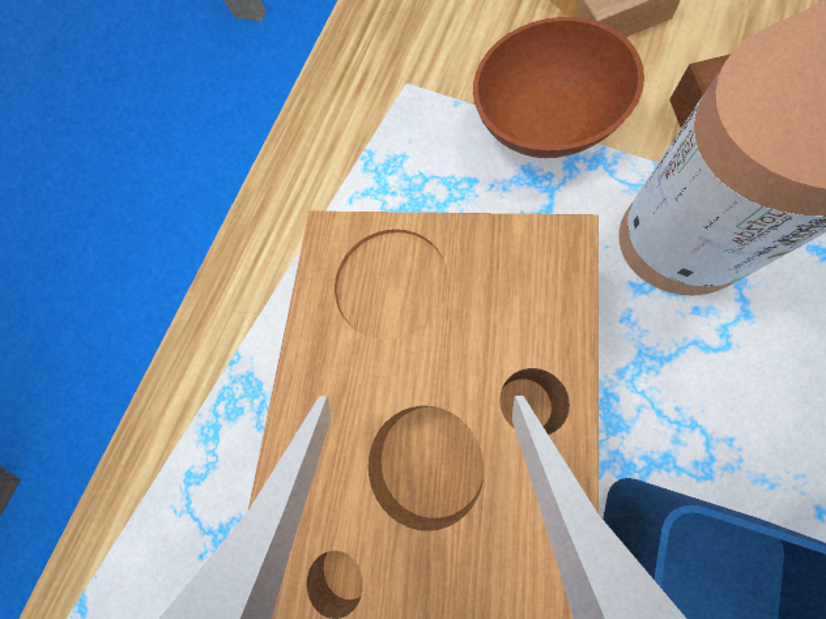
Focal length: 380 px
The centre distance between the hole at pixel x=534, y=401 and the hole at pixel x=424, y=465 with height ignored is 0.049 m.
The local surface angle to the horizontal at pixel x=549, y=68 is 45 deg.
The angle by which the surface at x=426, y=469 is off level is 0 deg.
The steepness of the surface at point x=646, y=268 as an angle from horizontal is 90 deg.
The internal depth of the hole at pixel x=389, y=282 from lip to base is 0.003 m.
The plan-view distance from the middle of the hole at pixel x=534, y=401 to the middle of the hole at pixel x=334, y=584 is 0.102 m.
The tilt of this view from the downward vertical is 19 deg.
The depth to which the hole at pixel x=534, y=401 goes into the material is 0.045 m.
